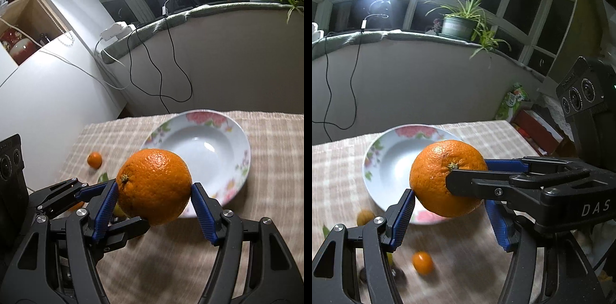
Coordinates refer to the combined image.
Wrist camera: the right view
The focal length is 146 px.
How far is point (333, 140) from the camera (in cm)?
47.4
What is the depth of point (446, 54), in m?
0.475
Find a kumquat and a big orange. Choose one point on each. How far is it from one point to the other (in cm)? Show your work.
Kumquat: pixel (422, 262), depth: about 12.8 cm
Big orange: pixel (442, 176), depth: about 10.9 cm
Difference in the image plane: about 10.9 cm
Depth difference = 12.8 - 10.9 = 1.9 cm
Distance = sqrt(difference in the image plane^2 + depth difference^2) = sqrt(10.9^2 + 1.9^2) = 11.1 cm
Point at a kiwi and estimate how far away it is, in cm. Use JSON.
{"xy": [364, 217], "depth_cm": 14.1}
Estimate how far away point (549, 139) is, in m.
0.704
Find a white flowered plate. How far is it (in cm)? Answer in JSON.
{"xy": [381, 162], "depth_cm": 20.7}
